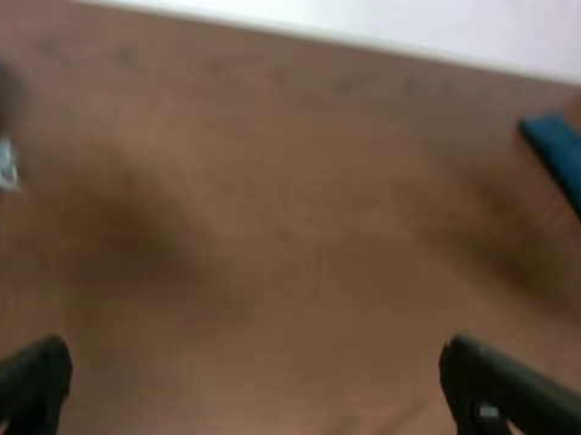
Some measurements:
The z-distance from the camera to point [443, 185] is 57 cm.
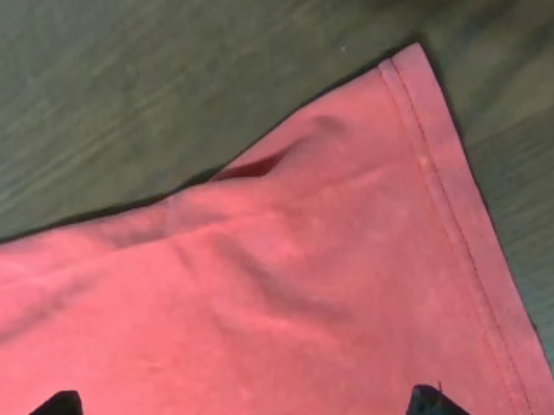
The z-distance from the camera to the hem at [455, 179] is 23 cm.
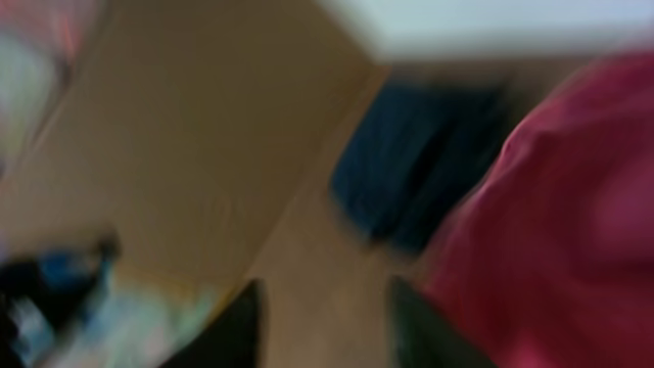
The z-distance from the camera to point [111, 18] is 62 cm.
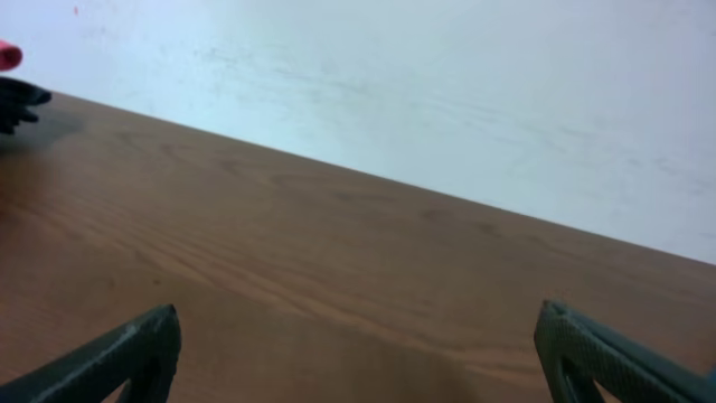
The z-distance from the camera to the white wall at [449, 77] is 54 cm.
